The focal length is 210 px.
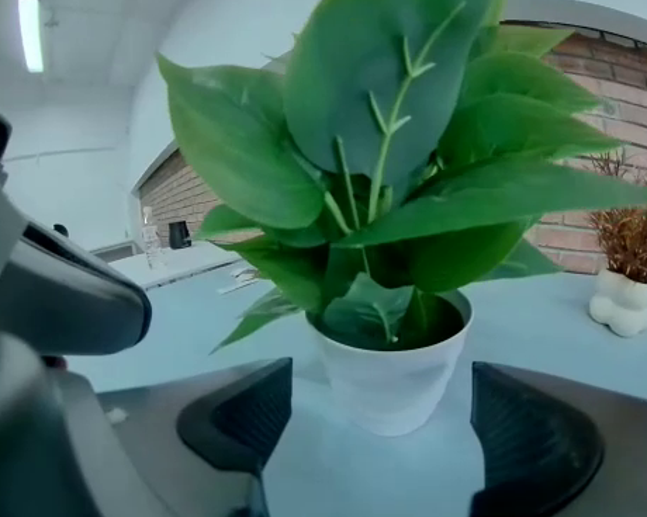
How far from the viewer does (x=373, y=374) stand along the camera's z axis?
0.100 m

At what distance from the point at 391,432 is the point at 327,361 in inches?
3.01

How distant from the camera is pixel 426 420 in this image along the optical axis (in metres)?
0.125

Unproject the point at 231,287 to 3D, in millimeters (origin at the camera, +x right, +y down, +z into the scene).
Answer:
(-211, 64, 484)

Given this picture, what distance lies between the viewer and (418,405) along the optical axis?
0.106m

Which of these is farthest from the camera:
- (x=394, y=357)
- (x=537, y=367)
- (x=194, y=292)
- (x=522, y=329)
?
(x=194, y=292)

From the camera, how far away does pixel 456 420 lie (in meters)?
0.117

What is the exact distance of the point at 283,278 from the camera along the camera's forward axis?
10.1 centimetres

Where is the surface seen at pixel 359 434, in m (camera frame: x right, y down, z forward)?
(0.020, 0.132, 0.130)

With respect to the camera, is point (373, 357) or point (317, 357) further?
point (317, 357)

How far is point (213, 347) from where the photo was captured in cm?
26.6

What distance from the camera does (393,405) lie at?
10.7 centimetres

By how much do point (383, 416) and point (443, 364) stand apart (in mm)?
57

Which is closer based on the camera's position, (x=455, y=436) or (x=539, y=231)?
(x=455, y=436)

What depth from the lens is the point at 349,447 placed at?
0.122 metres

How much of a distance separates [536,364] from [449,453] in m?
0.139

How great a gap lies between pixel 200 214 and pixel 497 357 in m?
1.563

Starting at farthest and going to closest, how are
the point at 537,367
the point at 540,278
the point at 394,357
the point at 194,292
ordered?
the point at 194,292 > the point at 540,278 > the point at 537,367 > the point at 394,357

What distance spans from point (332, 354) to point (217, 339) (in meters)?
0.240

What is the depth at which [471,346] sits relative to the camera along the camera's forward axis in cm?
19.0

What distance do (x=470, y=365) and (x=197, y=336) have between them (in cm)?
35.7

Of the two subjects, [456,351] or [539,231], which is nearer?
[456,351]

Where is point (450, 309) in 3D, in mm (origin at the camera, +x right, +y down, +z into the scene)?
(85, 35, 123)
